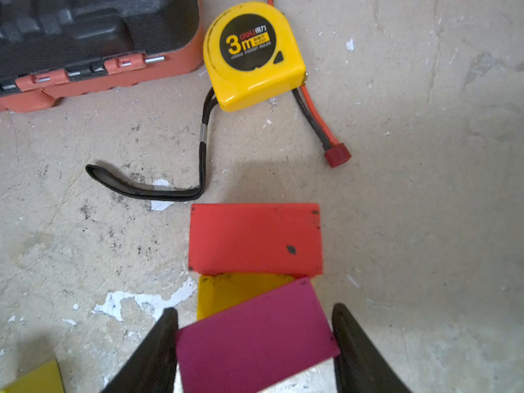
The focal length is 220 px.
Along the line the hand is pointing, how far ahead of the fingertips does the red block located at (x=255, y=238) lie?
About 18 millimetres
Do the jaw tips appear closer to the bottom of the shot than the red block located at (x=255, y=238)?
Yes
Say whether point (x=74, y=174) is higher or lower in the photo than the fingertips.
Higher
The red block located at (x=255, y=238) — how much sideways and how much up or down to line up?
4 millimetres right and 27 millimetres up
